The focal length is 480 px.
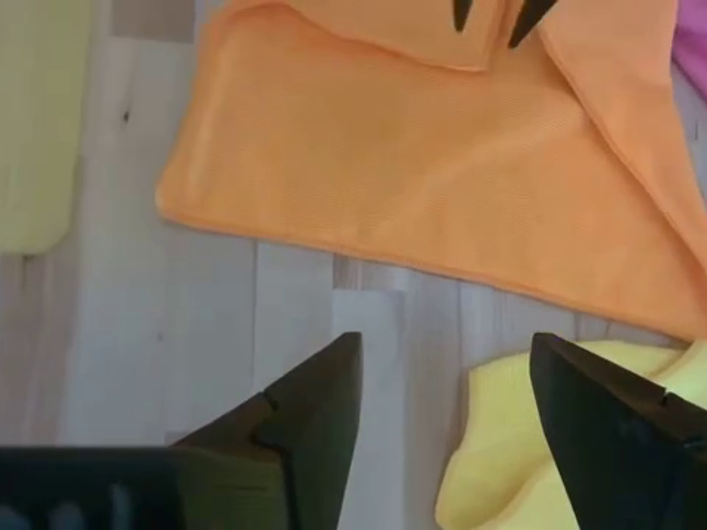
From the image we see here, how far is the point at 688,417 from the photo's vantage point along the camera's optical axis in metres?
0.061

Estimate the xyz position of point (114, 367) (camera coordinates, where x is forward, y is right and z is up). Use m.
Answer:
(0.270, -0.128, -0.055)

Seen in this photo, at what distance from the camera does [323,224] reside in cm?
29.1

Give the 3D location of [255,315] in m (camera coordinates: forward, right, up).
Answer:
(0.280, -0.055, -0.029)

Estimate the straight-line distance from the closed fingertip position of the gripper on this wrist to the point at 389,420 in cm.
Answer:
18.5

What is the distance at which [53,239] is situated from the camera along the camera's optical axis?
10.81 inches

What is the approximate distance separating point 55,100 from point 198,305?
0.140 m

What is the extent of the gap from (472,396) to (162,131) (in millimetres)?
239

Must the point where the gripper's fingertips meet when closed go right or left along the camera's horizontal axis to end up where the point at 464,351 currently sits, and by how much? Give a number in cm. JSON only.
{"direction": "right", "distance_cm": 4.6}

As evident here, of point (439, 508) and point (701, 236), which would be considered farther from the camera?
point (701, 236)

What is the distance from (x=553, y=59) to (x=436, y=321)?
0.200m

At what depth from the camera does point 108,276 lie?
276mm

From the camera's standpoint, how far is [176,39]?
0.980ft

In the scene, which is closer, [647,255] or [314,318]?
[314,318]

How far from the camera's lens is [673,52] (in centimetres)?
33.0

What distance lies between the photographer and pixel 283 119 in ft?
0.977

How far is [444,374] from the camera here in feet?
0.934

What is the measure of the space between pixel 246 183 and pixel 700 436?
0.875 ft

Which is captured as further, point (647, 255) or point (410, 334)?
point (647, 255)

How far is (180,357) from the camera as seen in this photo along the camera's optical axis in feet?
0.898

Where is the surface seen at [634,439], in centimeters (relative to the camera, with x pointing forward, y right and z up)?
(6.2, 3.9, -2.4)

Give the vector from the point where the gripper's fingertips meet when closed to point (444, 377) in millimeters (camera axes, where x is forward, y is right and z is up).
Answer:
(177, 33, -49)

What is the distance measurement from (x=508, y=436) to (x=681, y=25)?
0.310 metres

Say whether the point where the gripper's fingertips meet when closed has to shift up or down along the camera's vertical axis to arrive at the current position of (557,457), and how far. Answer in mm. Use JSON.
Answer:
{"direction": "down", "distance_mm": 18}
